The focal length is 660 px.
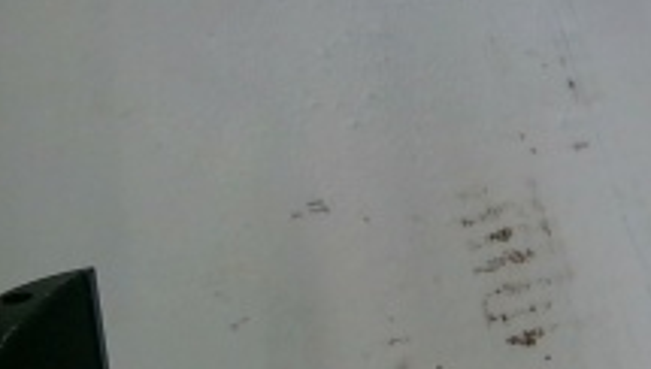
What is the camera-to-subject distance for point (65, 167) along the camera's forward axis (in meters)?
0.28

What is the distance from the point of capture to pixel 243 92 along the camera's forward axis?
11.66 inches

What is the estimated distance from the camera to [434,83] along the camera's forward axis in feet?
1.01

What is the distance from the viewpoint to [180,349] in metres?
0.25

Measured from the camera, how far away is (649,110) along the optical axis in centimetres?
31.4

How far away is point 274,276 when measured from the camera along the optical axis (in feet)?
0.88

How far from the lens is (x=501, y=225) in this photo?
0.28 meters

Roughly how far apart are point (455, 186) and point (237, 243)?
98 millimetres

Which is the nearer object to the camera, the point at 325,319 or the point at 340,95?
the point at 325,319

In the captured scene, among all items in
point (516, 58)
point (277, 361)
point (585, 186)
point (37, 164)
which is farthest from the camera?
point (516, 58)

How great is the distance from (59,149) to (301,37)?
0.382ft

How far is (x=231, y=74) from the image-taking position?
0.30 meters

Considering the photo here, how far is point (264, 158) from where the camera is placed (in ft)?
0.94

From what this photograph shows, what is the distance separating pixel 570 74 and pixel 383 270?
13.6cm

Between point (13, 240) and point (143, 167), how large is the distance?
0.06 metres

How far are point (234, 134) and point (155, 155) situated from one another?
0.112 feet

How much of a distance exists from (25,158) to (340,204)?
13.1cm

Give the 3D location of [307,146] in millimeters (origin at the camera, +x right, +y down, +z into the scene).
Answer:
(-8, -16, 290)

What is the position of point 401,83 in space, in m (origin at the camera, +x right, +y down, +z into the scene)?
(0.035, -0.046, 0.306)

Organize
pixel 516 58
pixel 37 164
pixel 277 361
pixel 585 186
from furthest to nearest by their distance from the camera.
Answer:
pixel 516 58 → pixel 585 186 → pixel 37 164 → pixel 277 361

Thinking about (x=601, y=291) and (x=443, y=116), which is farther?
(x=443, y=116)

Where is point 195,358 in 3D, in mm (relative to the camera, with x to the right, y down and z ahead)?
(-51, 68, 253)

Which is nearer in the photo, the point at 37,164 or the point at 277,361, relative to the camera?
the point at 277,361
